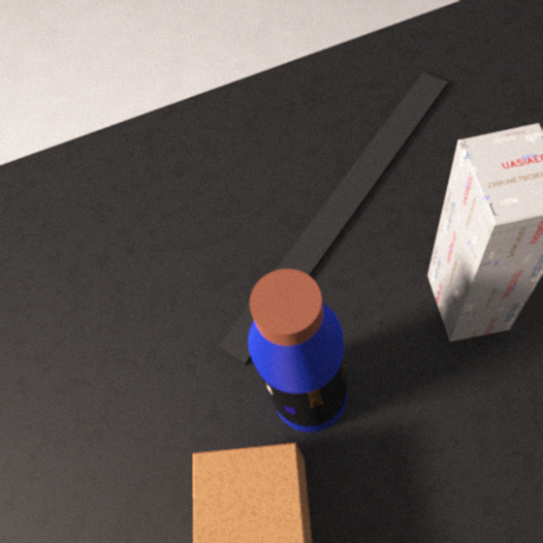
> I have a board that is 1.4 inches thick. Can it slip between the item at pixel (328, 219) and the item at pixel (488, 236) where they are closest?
yep
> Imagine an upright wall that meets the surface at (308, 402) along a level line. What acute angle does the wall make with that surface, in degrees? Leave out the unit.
0
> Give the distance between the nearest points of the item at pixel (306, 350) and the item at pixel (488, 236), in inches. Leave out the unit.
2.8
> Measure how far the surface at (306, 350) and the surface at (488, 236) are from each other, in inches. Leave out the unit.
3.7
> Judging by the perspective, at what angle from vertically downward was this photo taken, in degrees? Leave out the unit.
29
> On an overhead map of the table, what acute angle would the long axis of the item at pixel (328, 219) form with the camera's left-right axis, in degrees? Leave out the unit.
55
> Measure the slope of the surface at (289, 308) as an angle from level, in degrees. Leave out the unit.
0
